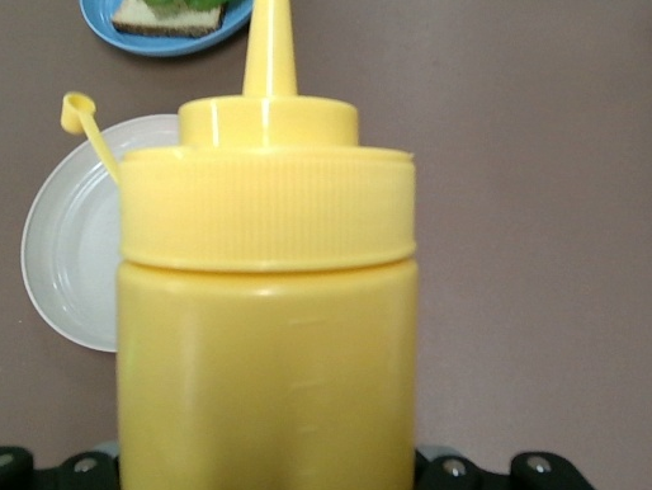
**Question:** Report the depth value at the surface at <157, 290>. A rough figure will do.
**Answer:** It's about 8 centimeters away.

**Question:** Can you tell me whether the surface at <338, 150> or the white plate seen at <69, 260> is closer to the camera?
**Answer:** The surface at <338, 150>, I think.

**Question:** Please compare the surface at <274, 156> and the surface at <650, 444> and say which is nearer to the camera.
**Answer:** It looks like the surface at <274, 156> is nearer.

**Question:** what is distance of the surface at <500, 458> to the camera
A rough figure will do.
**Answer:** Looks like 32 centimeters.

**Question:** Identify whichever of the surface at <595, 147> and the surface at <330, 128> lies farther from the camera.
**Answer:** The surface at <595, 147>, by depth.

